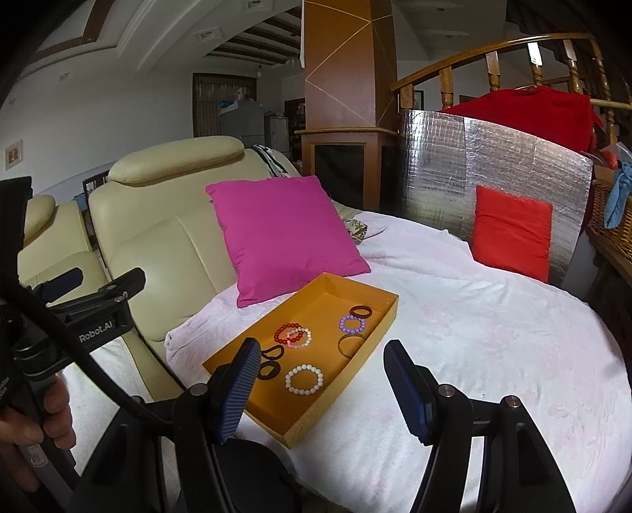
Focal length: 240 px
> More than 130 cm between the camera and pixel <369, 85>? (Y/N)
N
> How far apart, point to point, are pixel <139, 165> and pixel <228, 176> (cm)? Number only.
33.8
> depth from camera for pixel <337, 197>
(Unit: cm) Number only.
115.1
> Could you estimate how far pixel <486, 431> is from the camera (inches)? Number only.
2.5
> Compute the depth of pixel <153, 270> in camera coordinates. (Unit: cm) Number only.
51.3
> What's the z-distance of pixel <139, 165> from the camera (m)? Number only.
0.516
